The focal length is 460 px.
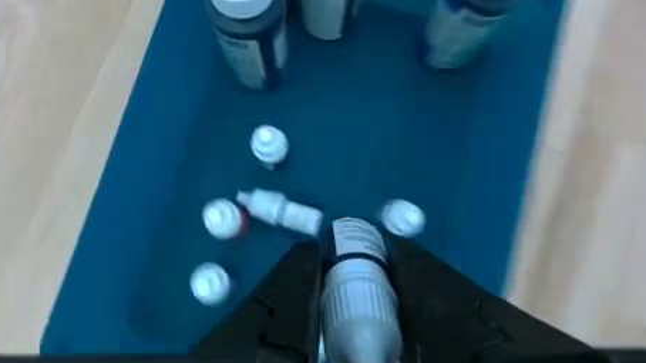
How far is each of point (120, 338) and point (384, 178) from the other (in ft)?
0.56

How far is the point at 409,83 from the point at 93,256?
19.8 cm

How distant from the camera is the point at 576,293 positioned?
0.884 ft

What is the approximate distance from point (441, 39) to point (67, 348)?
238 millimetres

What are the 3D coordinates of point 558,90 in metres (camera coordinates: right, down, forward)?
(0.145, -0.056, 0.287)

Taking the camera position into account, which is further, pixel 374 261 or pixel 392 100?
pixel 392 100

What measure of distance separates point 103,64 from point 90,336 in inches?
6.10

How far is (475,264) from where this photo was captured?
0.25 m

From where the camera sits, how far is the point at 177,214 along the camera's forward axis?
0.26m

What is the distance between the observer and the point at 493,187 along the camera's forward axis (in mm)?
254

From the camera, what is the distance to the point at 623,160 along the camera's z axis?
0.931 feet

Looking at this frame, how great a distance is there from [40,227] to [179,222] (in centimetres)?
7.9

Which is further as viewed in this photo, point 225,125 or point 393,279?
point 225,125

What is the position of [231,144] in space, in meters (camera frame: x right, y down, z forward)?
(-0.054, -0.022, 0.268)

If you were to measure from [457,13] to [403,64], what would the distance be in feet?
0.21

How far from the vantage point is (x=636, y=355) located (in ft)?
0.12

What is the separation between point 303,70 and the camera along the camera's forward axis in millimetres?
278

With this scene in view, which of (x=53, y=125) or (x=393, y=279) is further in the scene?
(x=53, y=125)

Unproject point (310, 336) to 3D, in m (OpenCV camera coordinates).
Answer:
(-0.002, 0.022, 0.066)

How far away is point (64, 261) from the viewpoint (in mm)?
252

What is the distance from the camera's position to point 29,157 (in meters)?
0.26
